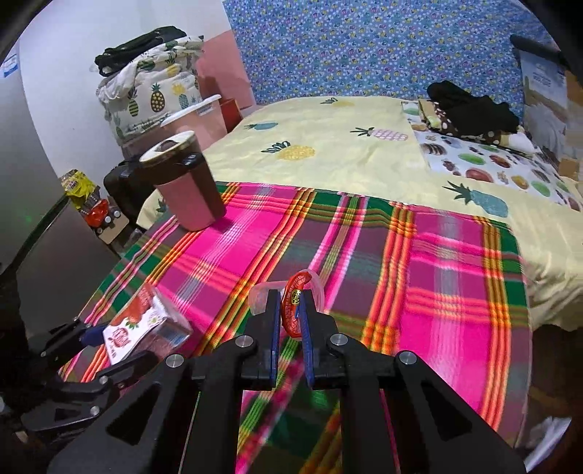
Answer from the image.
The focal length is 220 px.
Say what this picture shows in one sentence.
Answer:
Black robot grippers reach over a table covered in a bright checked cloth, with a brown container and a printed box on it and a bed behind.
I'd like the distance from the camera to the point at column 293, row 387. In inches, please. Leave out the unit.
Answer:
6.2
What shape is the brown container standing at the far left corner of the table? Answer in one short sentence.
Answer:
It is a cylinder.
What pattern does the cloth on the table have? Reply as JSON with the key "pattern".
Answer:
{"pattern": "plaid"}
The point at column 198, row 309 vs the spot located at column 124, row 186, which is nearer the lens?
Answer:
point at column 198, row 309
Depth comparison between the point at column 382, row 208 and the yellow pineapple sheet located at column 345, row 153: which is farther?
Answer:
yellow pineapple sheet located at column 345, row 153
